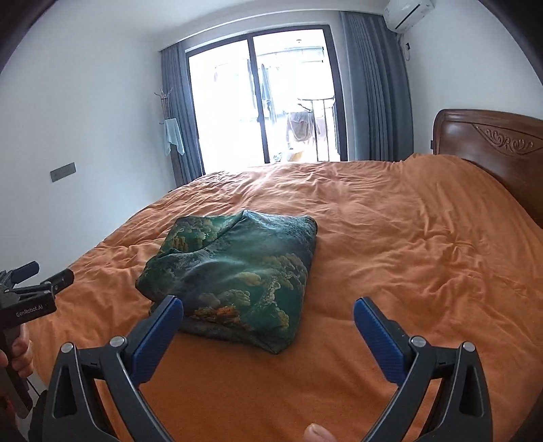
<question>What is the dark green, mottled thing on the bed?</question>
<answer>It looks like a folded piece of fabric, such as a blanket.</answer>
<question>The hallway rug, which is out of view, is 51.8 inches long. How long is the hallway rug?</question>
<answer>The hallway rug is 51.8 inches long.</answer>
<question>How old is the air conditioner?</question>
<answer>I can't tell its age from the photo.</answer>
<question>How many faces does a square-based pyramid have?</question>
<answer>Five faces.</answer>
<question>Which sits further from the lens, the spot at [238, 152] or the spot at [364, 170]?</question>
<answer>The spot at [238, 152]</answer>
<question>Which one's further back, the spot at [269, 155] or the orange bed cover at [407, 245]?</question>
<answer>The spot at [269, 155]</answer>
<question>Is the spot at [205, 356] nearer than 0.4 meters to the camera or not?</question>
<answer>Yes</answer>
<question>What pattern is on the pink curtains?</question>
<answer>The curtains are blue-grey and plain.</answer>
